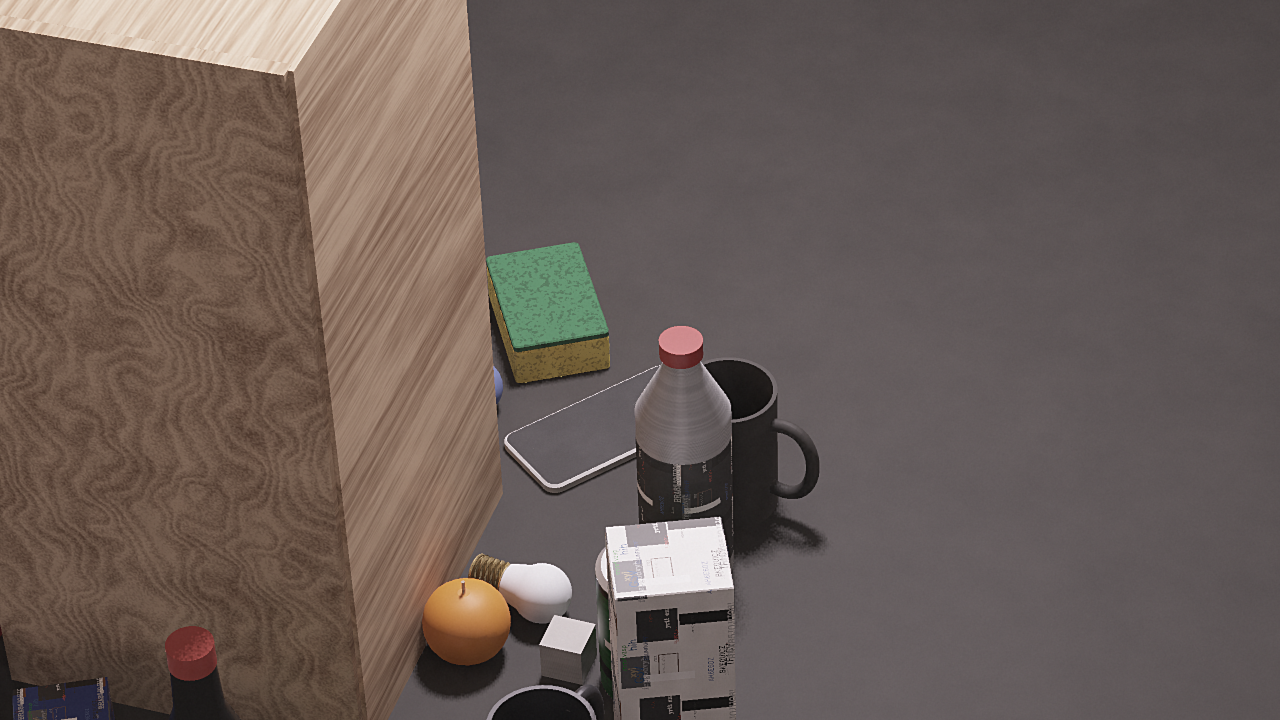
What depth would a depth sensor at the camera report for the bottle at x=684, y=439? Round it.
2.4 metres
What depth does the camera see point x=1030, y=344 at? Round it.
2.7 metres
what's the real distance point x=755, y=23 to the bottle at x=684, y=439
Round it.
0.7 metres
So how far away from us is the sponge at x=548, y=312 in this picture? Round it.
2.7 metres
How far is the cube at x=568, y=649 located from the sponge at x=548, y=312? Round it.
0.4 metres
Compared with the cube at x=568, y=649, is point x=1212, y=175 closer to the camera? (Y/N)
N
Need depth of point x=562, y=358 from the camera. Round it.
2.7 metres
